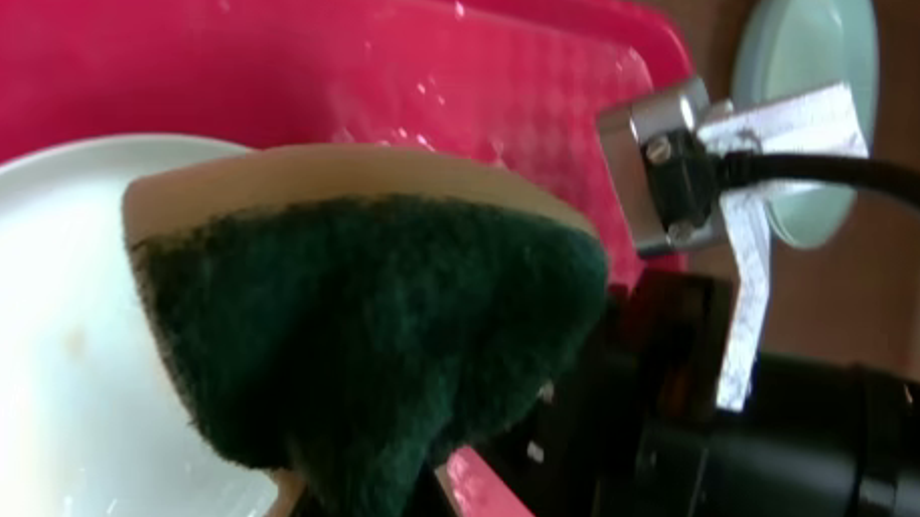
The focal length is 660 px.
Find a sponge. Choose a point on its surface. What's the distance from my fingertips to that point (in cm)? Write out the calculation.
Where the fingertips would meet: at (368, 497), depth ≈ 9.5 cm
Sponge: at (371, 314), depth ≈ 7.3 cm
Ahead = object depth - fingertip depth = 7.3 - 9.5 = -2.2 cm
Right of the fingertips ≈ 0.1 cm
Down from the fingertips ≈ -2.8 cm
Total distance = sqrt(ahead^2 + right^2 + down^2) = sqrt((-2.2)^2 + 0.1^2 + (-2.8)^2) = 3.6 cm
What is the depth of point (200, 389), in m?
0.075
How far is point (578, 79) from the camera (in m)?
0.300
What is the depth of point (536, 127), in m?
0.287
